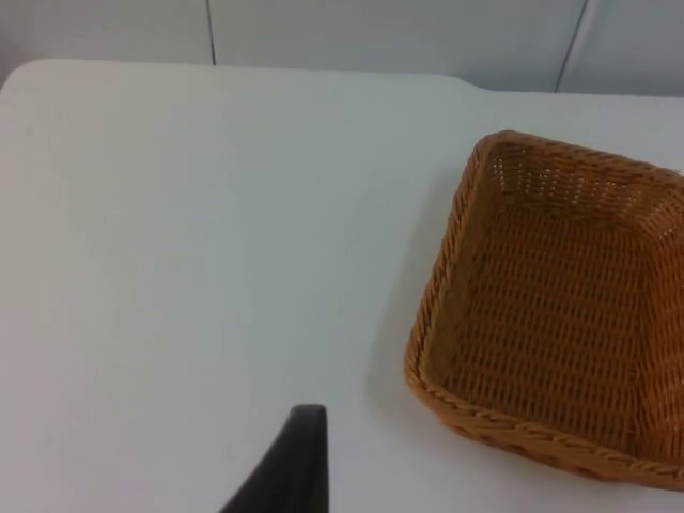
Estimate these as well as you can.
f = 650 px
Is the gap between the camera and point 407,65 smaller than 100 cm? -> Yep.
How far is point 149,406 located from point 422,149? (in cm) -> 36.9 cm.
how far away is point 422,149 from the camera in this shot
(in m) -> 0.664 m.
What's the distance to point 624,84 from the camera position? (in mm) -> 782 mm.
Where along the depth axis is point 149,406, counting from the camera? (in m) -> 0.455 m.
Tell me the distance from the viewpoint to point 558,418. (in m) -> 0.462 m.
